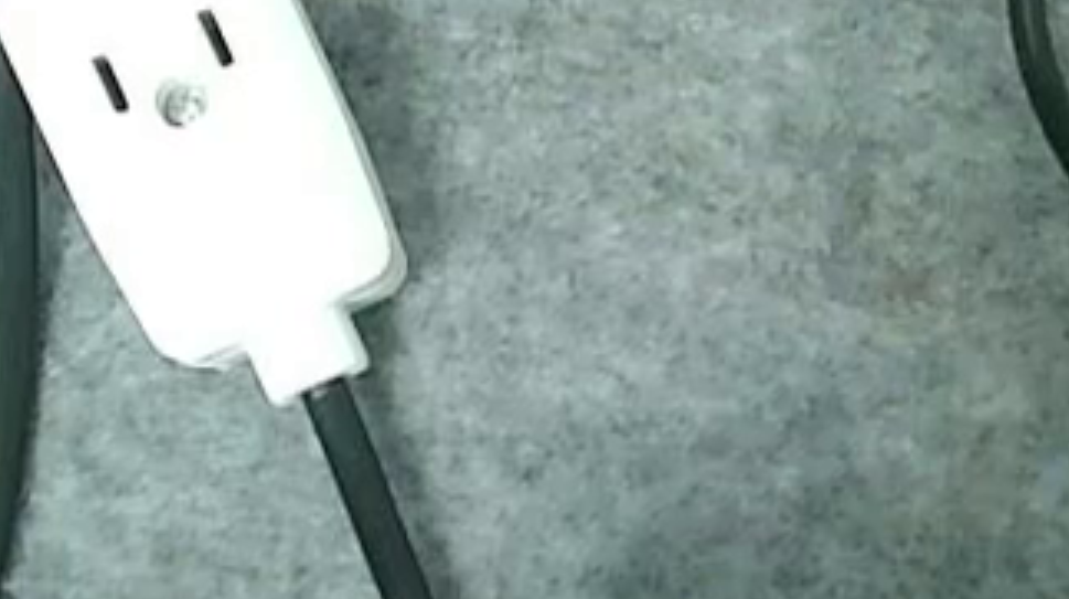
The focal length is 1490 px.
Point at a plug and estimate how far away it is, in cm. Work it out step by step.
Location: (196, 127)
Endpoints: (73, 200), (335, 81)
Span in the image = sqrt((335 - 73)**2 + (200 - 81)**2) = 288 px
Actual span ~ 3.0 cm
Distance = focal length * actual span / span in the image = 1490 * 3.0 / 288 = 15.5 cm
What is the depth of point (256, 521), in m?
0.170
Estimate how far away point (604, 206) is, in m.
0.177
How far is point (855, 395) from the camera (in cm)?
17.0
